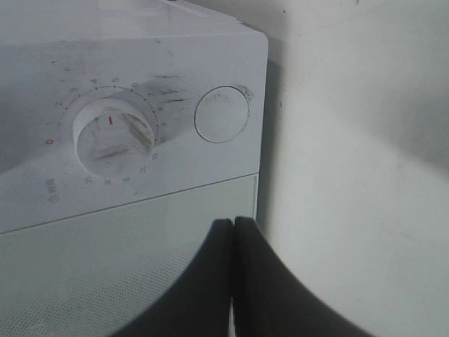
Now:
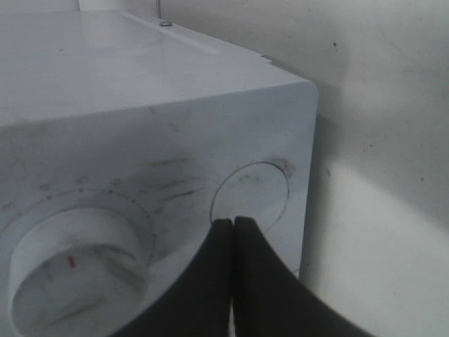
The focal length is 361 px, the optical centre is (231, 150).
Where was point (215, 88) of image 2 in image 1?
[198, 33]
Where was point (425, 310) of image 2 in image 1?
[330, 184]
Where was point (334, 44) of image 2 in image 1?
[284, 11]
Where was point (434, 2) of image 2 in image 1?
out of view
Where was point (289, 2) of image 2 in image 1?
out of view
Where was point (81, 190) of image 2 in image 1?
[115, 86]
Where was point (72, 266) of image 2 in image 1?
[111, 123]
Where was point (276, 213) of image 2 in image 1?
[239, 125]
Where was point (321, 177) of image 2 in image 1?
[276, 109]
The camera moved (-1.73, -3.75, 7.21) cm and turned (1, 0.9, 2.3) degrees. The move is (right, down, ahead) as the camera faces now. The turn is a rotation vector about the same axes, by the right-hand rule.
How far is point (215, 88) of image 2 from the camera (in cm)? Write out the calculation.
Same point in image 1: (198, 33)
Lens distortion: small
With the camera's turn undone = (198, 33) rotated by (-1, -0.9, -2.3) degrees = (188, 41)
Shift in y = 41 - 88 = -47 px
Pixels from centre = 41 - 150 = -109 px
Depth = (focal length × move down - pixels from centre × move ahead) / shift = (361 × (-3.75) - (-109) × 7.21) / (-47) = (-1353.75 - (-785.89)) / (-47) = -567.86 / (-47) = 12.1 cm
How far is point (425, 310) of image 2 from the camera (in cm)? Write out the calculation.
Same point in image 1: (330, 184)
Lens distortion: small
With the camera's turn undone = (330, 184) rotated by (-1, -0.9, -2.3) degrees = (325, 186)
Shift in y = 186 - 310 = -124 px
Pixels from centre = 186 - 150 = 36 px
Depth = (focal length × move down - pixels from centre × move ahead) / shift = (361 × (-3.75) - 36 × 7.21) / (-124) = (-1353.75 - 259.56) / (-124) = -1613.31 / (-124) = 13.0 cm
